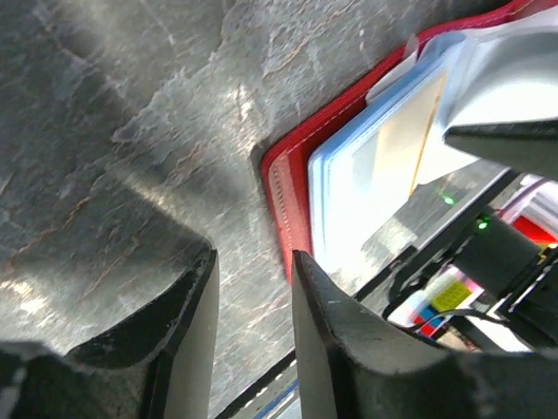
Q: Tell me the distance between the camera and the spot at (407, 339). [centimetres] A rough figure will do. Don't use digits.
A: Eight centimetres.
Q: Tell me the distance between the camera and the spot at (501, 279). [centimetres] A rough figure will do. Don't use digits.
A: Forty-one centimetres.
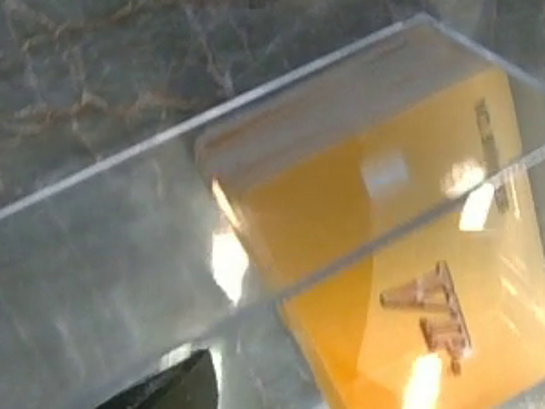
Q: Tell me the distance between the camera and the spot at (460, 79). [centimetres] A rough figure will do. Don't use digits.
A: Fourteen centimetres.
Q: Tell me the distance between the camera and the spot at (284, 15). [centimetres] A rough figure will do. Don't use digits.
A: Sixteen centimetres.
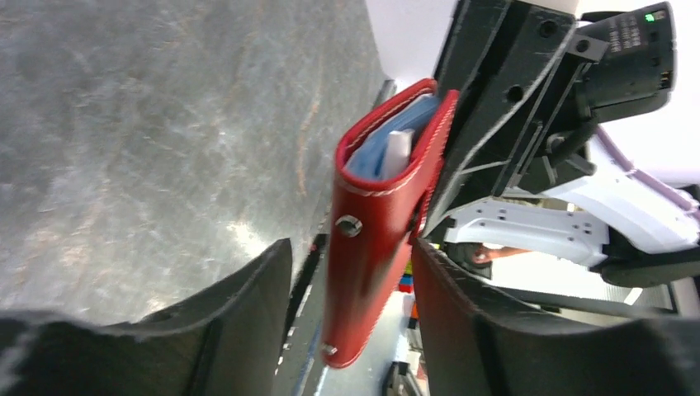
Q: Tell me the distance between the camera and the spot at (607, 143). [centimetres] A rough figure will do. Don't use digits.
A: Thirty-three centimetres.
Q: Tell me the distance between the camera and the spot at (26, 103). [centimetres] A rough figure will do. Don't use digits.
A: Eighteen centimetres.
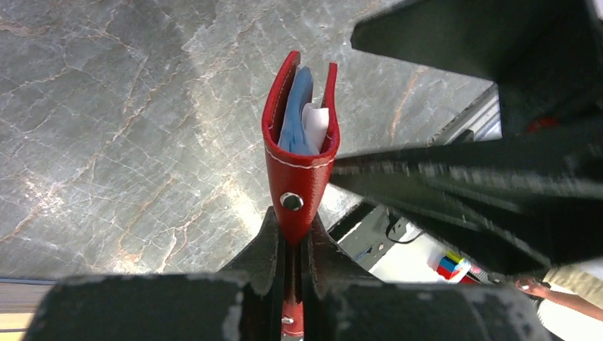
Q: Tell me the distance between the camera and the spot at (395, 37). [centimetres] A rough figure will do. Don't use digits.
A: Sixteen centimetres.
Q: Tell me the distance between the camera and the spot at (242, 7). [centimetres] A rough figure will do. Don't use digits.
A: Twenty-one centimetres.
